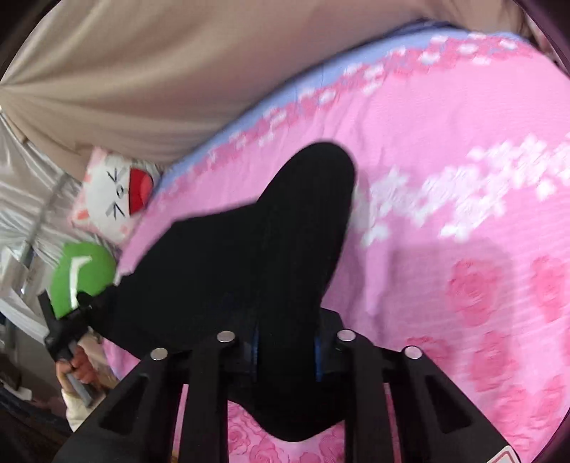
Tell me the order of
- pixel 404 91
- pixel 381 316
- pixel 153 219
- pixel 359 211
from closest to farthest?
pixel 381 316 < pixel 359 211 < pixel 404 91 < pixel 153 219

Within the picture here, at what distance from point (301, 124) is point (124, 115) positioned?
536 millimetres

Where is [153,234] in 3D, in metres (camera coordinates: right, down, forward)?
(-0.335, -0.014, 0.483)

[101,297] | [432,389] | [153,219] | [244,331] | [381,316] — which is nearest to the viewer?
[432,389]

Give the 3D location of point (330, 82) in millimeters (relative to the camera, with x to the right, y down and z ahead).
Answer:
(76, -271, 305)

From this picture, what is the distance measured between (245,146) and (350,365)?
0.39 metres

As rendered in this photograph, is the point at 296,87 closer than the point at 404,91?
No

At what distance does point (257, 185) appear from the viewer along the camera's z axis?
269 mm

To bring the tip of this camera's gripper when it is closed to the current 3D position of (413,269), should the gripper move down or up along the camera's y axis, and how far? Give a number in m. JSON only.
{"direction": "up", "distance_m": 0.019}

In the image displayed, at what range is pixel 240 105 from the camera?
456 mm

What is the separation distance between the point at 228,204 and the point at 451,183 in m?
0.26

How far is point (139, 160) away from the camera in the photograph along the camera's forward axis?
0.66 metres

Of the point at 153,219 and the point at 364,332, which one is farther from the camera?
the point at 153,219

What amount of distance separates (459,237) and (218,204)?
0.972 feet

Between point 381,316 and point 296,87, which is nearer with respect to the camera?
point 381,316

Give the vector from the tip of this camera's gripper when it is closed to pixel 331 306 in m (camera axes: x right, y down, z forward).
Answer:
(0.028, 0.007, 0.007)

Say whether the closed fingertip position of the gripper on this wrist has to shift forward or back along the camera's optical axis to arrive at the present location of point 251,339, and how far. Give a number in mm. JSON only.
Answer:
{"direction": "back", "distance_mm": 53}

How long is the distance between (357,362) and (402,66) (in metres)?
0.35

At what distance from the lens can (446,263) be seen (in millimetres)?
102

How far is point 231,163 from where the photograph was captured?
0.37 m

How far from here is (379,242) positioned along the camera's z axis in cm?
13.7

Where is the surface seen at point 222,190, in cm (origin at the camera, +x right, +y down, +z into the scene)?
(-9.9, -7.8, 33.0)

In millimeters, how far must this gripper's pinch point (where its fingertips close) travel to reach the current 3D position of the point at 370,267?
56

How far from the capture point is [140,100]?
0.36m

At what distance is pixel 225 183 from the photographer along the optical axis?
0.34 metres

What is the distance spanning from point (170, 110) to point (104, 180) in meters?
0.43

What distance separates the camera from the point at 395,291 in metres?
0.12
